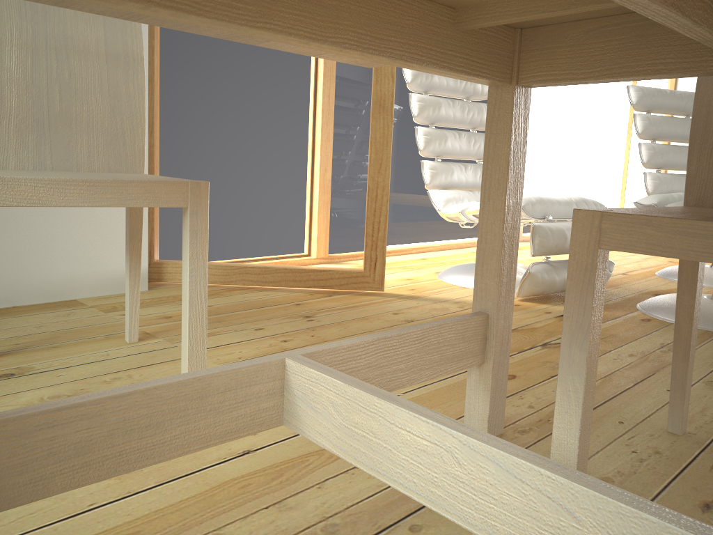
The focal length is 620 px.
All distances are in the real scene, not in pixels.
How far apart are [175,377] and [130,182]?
1.75 feet

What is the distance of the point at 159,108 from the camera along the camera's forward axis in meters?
2.24

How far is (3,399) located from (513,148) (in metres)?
1.07

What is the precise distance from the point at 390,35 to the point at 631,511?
63cm

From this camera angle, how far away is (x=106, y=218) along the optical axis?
2.09 metres

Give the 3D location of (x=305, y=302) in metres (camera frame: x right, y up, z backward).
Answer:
(-0.18, -0.19, -2.15)

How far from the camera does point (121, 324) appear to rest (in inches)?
69.4

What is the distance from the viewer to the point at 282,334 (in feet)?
5.73

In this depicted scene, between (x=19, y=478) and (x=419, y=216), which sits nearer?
(x=19, y=478)

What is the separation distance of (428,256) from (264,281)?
133 cm

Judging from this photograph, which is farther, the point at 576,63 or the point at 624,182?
the point at 624,182

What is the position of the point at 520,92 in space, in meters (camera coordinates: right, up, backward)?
(0.28, 0.27, -1.04)

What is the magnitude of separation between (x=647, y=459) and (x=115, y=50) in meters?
1.40

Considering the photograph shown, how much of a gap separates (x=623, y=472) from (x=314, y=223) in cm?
149

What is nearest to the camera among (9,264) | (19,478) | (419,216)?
(19,478)

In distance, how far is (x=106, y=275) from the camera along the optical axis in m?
2.11

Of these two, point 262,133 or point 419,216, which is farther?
point 419,216

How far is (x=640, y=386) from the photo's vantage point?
1.45m

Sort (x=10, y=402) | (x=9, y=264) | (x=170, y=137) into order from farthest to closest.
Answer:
1. (x=170, y=137)
2. (x=9, y=264)
3. (x=10, y=402)

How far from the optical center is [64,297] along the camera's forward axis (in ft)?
6.63

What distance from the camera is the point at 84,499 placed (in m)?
0.87

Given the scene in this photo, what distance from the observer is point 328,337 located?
1.73 m

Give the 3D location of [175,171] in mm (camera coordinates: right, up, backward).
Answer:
(-668, 287, -2274)
